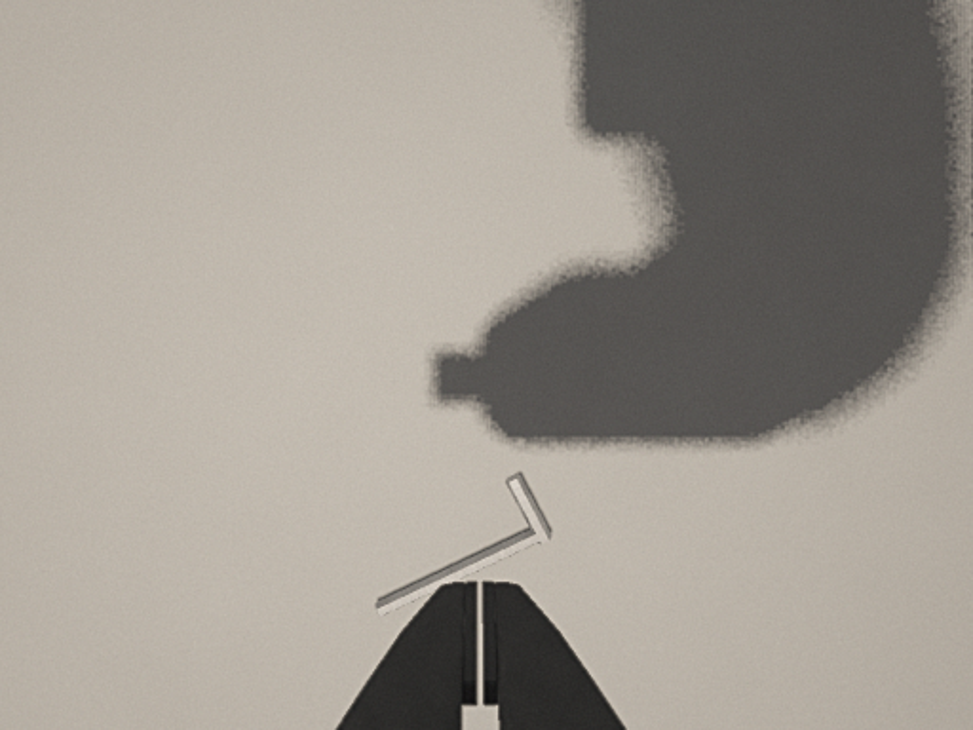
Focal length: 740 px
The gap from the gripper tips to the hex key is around seven centimetres.
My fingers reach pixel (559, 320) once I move two centimetres right, four centimetres up and seven centimetres forward.
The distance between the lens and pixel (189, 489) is twenty-two centimetres.
